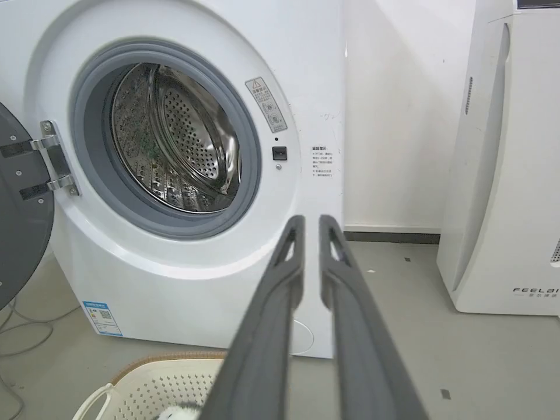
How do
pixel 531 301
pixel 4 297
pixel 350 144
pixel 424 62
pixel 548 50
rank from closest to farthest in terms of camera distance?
pixel 548 50 < pixel 4 297 < pixel 531 301 < pixel 424 62 < pixel 350 144

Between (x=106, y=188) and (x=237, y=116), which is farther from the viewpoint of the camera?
(x=106, y=188)

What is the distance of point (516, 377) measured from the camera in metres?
0.539

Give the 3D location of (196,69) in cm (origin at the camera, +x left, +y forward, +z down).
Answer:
(11.8, 42.0, -20.2)

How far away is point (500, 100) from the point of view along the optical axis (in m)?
0.480

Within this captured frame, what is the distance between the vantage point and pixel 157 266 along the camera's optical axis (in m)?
0.607

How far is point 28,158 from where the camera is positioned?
0.501 meters

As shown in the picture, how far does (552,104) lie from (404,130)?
41.4 cm

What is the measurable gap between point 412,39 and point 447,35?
0.087 meters

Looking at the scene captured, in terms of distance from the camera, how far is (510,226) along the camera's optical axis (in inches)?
21.54

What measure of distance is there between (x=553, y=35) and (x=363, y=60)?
1.486 feet

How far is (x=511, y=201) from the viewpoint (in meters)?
0.523

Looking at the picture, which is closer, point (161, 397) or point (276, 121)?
point (276, 121)

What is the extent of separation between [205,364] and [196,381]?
4.3cm

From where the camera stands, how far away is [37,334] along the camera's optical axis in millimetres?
820

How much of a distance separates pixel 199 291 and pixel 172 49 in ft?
1.420

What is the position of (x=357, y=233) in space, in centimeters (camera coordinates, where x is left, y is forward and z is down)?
(-28.5, 102.6, 8.3)

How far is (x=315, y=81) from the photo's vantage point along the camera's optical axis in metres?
0.375

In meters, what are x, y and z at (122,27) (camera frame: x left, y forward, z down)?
(0.225, 0.420, -0.261)

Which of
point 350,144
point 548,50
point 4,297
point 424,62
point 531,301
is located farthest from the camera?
point 350,144

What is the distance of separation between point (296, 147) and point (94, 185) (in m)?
0.391

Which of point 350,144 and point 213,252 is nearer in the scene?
point 213,252

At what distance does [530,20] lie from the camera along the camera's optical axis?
15.67 inches
